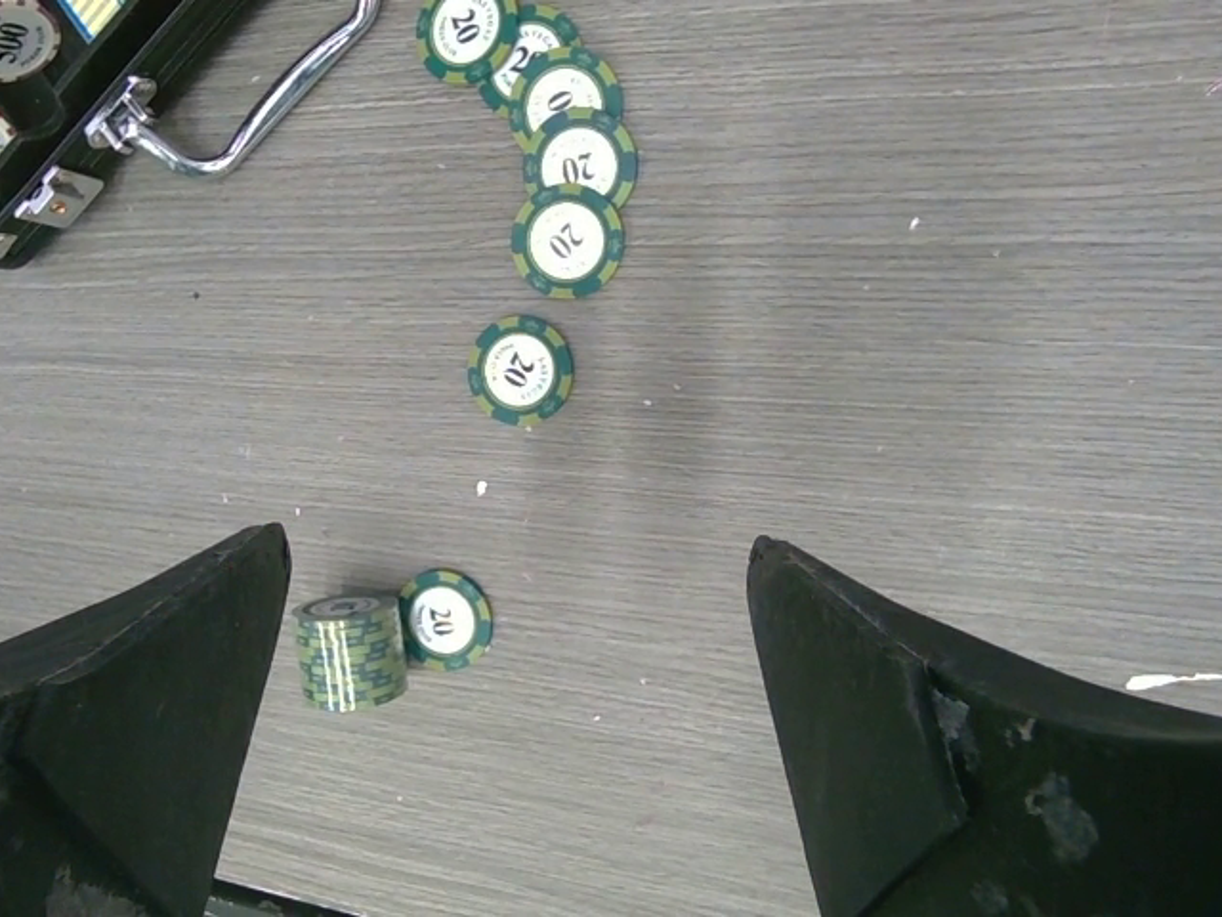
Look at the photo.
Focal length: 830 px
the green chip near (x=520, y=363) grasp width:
40 mm.
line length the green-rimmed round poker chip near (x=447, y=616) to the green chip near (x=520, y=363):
101 mm.
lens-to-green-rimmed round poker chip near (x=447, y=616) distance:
321 mm.
